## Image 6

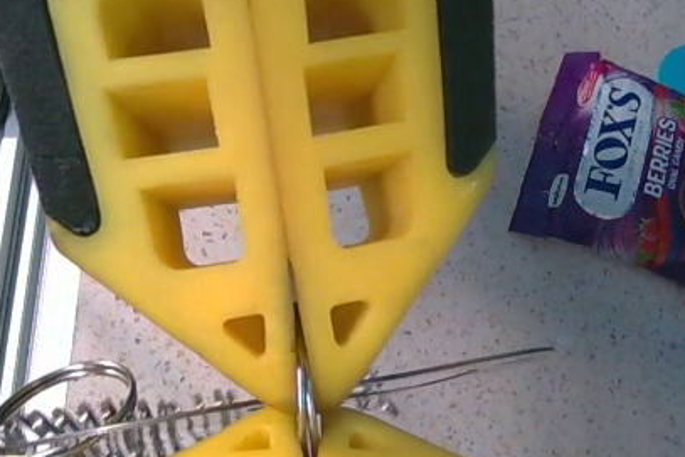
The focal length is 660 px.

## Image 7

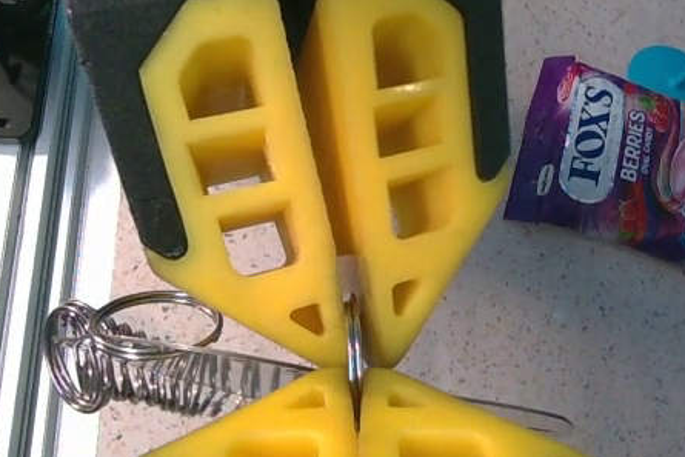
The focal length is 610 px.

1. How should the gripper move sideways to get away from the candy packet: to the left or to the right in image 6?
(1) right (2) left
2
